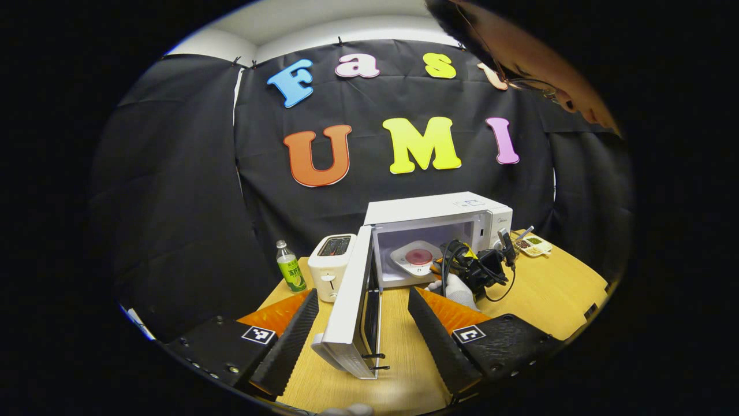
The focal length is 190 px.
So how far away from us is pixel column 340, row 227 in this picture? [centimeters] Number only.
80.5
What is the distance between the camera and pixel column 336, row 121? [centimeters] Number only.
73.1
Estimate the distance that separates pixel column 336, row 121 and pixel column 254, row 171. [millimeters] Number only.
458
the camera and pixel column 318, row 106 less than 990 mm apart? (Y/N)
Y
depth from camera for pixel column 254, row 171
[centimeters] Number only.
72.1
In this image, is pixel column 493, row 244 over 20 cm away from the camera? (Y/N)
Y
